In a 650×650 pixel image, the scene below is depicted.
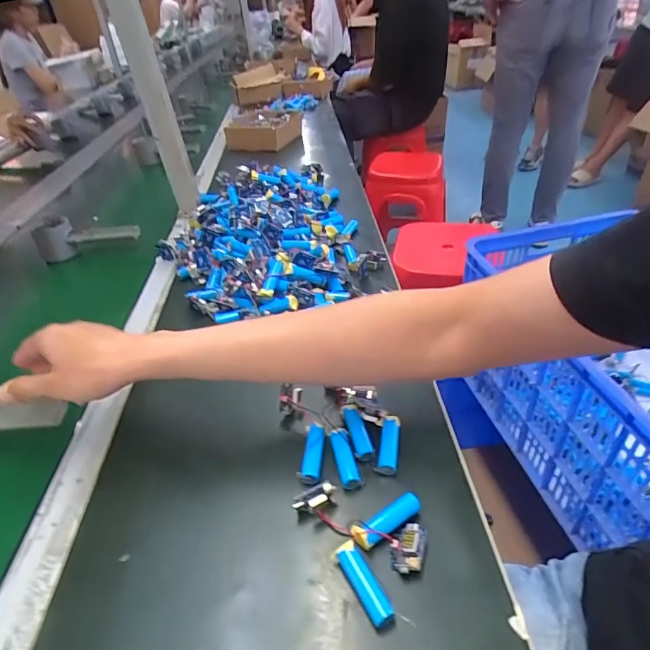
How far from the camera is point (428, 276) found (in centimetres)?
109.6

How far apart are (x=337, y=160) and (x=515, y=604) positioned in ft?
3.156

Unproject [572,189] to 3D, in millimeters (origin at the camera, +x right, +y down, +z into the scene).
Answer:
(1215, -664, 2172)

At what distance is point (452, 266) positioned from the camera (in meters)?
1.163

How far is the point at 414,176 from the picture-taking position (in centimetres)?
155.7

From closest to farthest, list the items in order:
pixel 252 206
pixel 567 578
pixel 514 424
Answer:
pixel 567 578 → pixel 252 206 → pixel 514 424

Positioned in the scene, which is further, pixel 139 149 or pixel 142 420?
pixel 139 149

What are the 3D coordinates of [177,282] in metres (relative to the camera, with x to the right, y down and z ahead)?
(-0.202, -0.058, 0.604)

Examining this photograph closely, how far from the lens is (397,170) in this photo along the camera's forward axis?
5.192ft

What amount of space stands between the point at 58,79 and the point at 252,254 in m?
2.134

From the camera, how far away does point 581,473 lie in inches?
25.83

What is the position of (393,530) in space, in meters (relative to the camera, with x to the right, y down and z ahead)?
(0.049, 0.147, 0.315)

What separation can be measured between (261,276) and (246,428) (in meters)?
0.191

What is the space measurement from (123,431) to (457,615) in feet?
0.995

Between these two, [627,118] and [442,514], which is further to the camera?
[627,118]

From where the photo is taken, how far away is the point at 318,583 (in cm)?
29.6

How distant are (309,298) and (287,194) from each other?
29.4cm

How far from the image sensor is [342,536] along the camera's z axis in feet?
1.052

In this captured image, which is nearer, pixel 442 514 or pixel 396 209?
pixel 442 514

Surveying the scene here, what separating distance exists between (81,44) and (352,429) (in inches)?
100.66

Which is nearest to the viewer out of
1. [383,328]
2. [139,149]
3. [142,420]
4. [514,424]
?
[383,328]

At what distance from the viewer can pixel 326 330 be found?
1.119 ft

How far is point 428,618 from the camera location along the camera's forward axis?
0.904 ft
